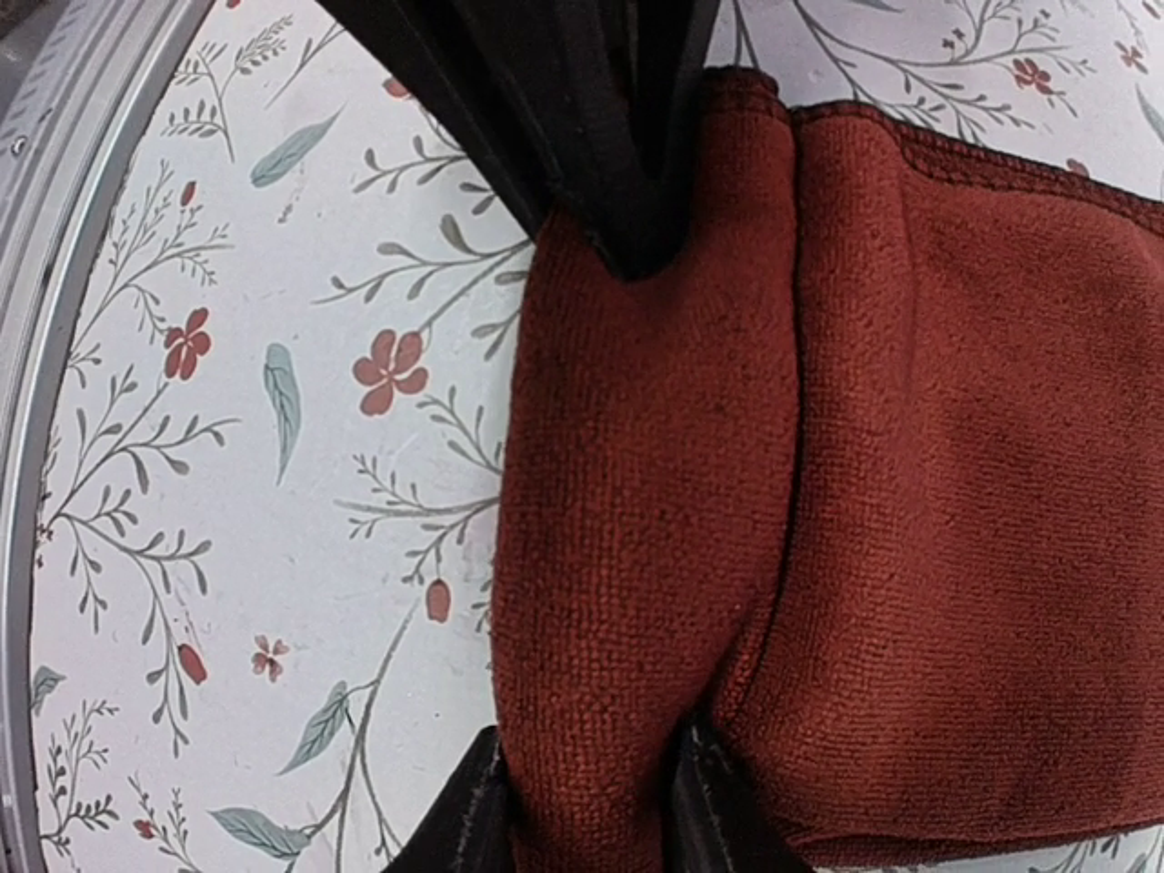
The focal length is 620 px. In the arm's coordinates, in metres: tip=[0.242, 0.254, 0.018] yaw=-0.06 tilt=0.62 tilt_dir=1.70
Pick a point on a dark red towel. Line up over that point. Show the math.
Dark red towel: pixel (833, 473)
Going straight down, the gripper lands at: (592, 750)
Gap right in the picture ≈ 0.038 m
Gap up in the picture ≈ 0.043 m
Picture right, in the arm's axes = (cos(yaw), sin(yaw)) = (cos(-0.06), sin(-0.06)) = (0.998, -0.060)
Picture up, in the arm's axes = (-sin(yaw), cos(yaw)) = (0.060, 0.998)
Move = gap right · picture right + gap up · picture up = 0.038 · (0.998, -0.060) + 0.043 · (0.060, 0.998) = (0.041, 0.041) m
Target = tip + move = (0.242, 0.254) + (0.041, 0.041) = (0.283, 0.295) m
Length of the move = √(0.041² + 0.041²) = 0.058 m
Lined up to begin with (within 0.02 m)? 0.058 ≥ 0.02, so no
